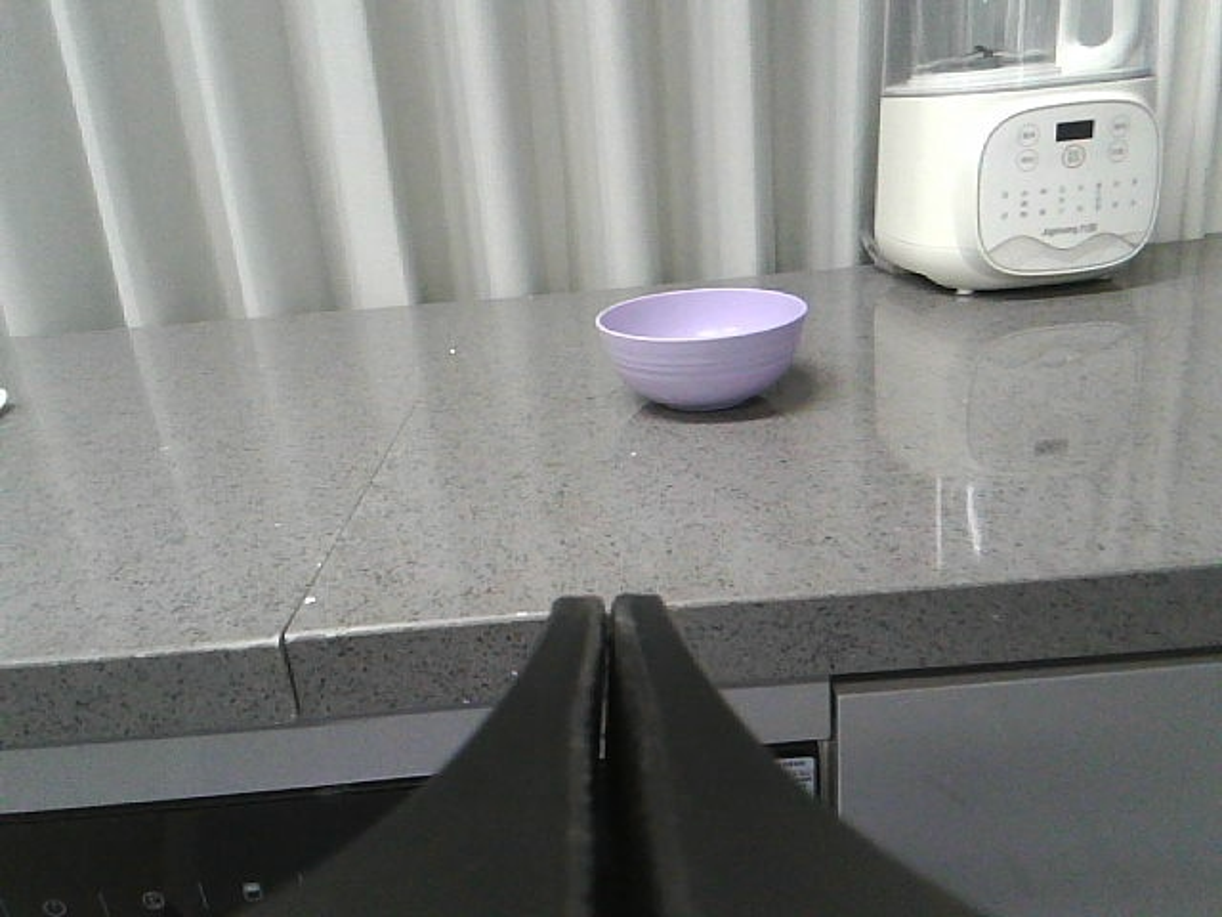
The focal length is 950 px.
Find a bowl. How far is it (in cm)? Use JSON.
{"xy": [690, 348], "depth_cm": 55.3}
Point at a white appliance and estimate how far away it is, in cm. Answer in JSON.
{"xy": [1016, 113], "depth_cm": 74.5}
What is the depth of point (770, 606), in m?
0.39
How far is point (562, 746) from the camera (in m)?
0.08
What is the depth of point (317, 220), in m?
1.01
